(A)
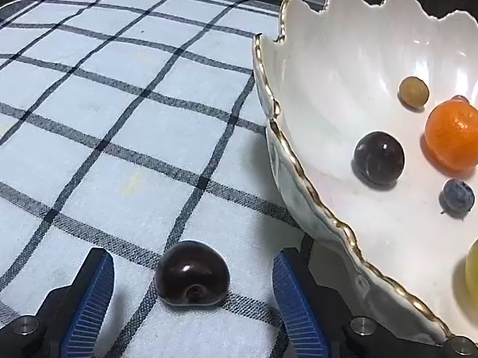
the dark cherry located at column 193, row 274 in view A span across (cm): 3
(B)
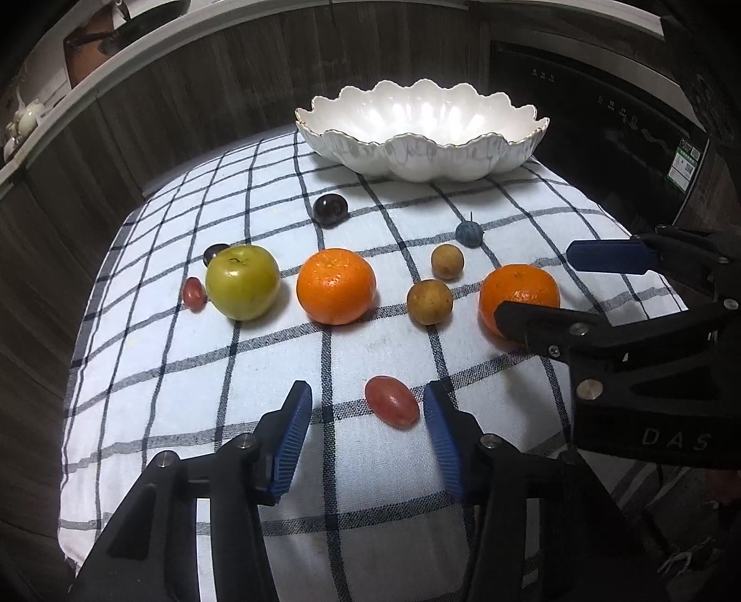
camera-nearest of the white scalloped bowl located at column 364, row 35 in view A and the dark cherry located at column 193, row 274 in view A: dark cherry
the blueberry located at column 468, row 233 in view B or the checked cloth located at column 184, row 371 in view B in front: checked cloth
